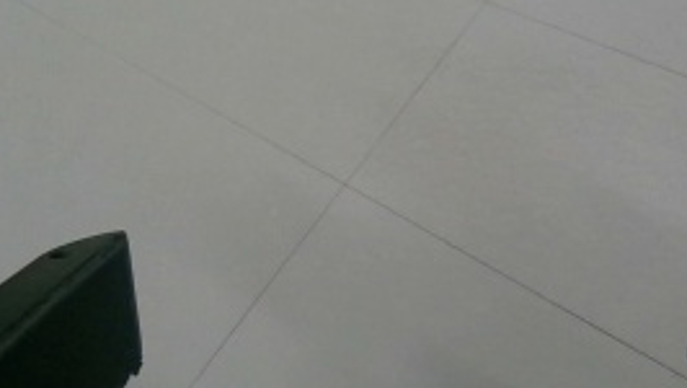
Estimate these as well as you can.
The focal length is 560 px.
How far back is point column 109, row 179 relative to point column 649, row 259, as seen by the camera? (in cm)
5.3 centimeters
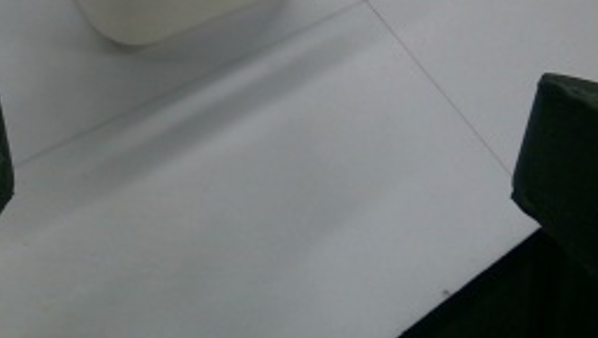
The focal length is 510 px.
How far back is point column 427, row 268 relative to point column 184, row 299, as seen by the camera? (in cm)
2.5 centimeters
